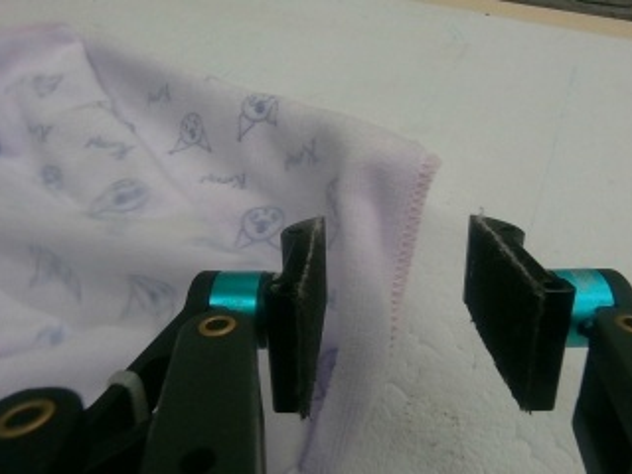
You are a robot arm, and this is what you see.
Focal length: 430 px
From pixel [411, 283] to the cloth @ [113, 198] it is 151 millimeters.
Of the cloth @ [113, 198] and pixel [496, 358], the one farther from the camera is the cloth @ [113, 198].
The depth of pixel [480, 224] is 94 millimeters.
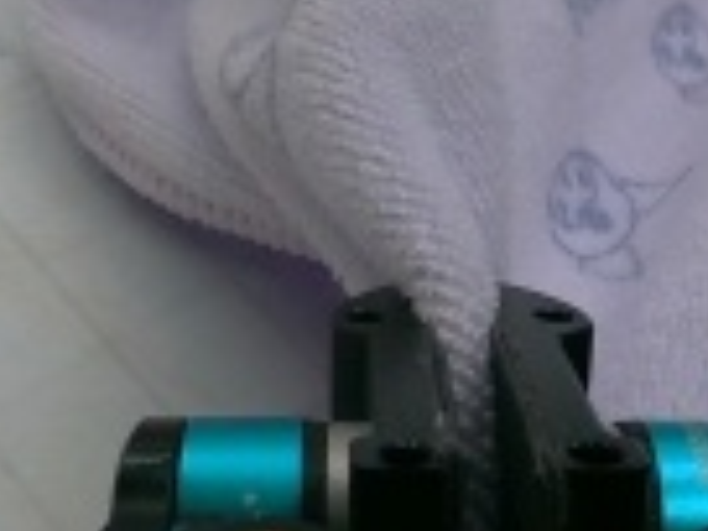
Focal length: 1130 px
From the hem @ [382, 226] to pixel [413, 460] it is 33 millimeters.
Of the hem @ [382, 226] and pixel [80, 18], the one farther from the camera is pixel [80, 18].
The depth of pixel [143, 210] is 165 millimeters.
